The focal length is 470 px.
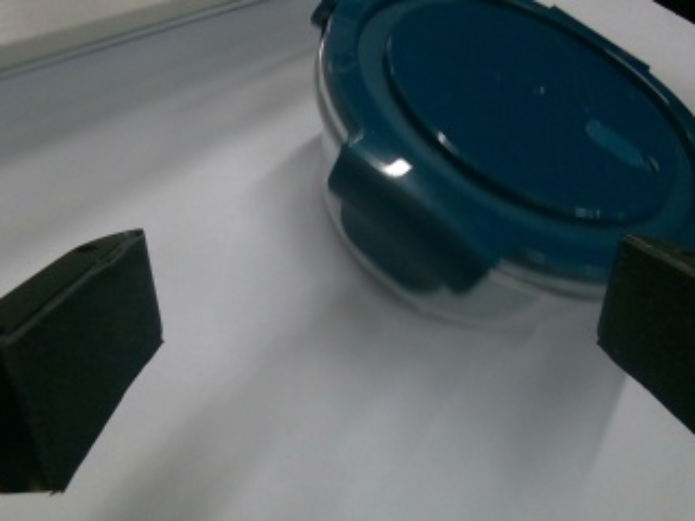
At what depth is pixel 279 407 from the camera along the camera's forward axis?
5.78 inches

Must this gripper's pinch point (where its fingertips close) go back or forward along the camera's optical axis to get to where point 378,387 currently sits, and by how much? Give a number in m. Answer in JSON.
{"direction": "forward", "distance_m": 0.048}

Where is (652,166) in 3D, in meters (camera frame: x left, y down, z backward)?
(-0.099, -0.031, -0.153)

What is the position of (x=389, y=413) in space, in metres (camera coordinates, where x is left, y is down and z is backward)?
(-0.014, 0.050, -0.155)

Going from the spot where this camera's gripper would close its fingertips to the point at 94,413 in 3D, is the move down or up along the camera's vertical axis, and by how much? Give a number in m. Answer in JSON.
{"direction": "down", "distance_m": 0.022}

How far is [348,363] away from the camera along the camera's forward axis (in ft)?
0.529

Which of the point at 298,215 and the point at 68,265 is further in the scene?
the point at 298,215

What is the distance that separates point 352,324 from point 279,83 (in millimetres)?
133

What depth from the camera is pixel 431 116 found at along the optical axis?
0.134 metres

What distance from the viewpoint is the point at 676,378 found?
76 mm

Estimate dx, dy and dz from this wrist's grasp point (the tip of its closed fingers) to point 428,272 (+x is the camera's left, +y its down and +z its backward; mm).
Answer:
(-12, 1, -13)

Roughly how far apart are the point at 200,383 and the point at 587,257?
116 mm

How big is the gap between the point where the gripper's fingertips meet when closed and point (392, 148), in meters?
0.035

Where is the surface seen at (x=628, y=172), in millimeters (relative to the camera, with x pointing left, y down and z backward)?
(-88, -28, -147)

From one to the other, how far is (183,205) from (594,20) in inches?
14.99

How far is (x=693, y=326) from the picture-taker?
7.3cm

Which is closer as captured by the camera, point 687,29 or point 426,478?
point 426,478

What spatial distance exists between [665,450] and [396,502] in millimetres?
111

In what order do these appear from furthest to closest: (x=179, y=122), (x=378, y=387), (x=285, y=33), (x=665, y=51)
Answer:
(x=665, y=51) → (x=285, y=33) → (x=179, y=122) → (x=378, y=387)

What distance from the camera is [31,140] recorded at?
0.177 meters

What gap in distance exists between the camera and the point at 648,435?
0.178m

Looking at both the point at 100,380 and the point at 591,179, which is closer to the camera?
the point at 100,380

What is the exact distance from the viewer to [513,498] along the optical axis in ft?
0.494

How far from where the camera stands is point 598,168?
14.3cm

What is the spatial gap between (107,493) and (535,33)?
8.24 inches

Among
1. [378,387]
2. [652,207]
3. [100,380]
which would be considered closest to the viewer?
[100,380]

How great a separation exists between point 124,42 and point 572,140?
199 millimetres
